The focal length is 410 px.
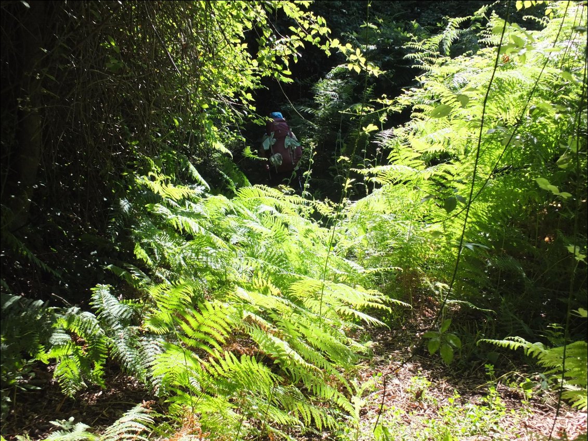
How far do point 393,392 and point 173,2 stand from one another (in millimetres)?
2204

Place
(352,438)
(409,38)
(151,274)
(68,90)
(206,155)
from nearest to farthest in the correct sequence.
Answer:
(352,438)
(68,90)
(151,274)
(206,155)
(409,38)

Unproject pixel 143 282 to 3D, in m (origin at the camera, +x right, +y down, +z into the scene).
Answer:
(-0.82, 0.34, 2.25)

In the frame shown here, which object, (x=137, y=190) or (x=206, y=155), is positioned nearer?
(x=137, y=190)

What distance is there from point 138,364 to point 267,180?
17.4ft

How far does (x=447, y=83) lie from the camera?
146 inches

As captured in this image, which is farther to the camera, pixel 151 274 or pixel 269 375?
pixel 151 274

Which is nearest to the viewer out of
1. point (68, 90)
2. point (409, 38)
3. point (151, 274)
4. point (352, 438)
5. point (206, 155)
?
point (352, 438)

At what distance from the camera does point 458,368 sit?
233 centimetres

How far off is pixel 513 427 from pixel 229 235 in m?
2.04

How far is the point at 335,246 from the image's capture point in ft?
11.8

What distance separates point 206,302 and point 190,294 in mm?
535

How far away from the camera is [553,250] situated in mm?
2467

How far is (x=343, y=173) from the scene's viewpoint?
595 centimetres

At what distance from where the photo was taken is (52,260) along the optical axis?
7.31 feet

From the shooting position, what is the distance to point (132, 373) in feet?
5.72

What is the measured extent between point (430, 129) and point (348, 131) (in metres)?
3.72

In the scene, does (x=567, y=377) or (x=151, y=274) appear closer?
(x=567, y=377)

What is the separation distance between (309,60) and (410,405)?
7434 mm

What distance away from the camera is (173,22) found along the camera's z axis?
2.06m

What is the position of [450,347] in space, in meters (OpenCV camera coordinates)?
(0.58, 0.47, 1.54)

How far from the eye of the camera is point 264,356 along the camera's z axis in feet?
7.14

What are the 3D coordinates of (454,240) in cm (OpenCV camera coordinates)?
(106, 13, 273)
